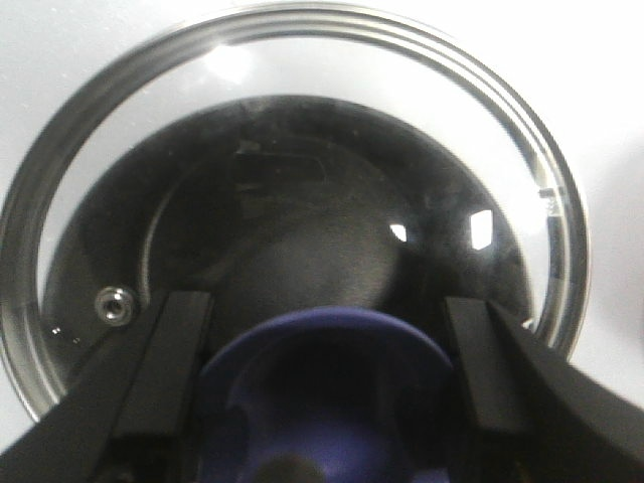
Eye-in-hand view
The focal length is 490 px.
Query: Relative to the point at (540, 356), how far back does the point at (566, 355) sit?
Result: About 137 mm.
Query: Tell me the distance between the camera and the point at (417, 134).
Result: About 214 mm.
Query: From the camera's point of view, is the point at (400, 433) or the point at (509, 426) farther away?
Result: The point at (400, 433).
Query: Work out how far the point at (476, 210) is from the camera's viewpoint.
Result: About 214 mm.
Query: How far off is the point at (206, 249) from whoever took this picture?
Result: About 215 mm.
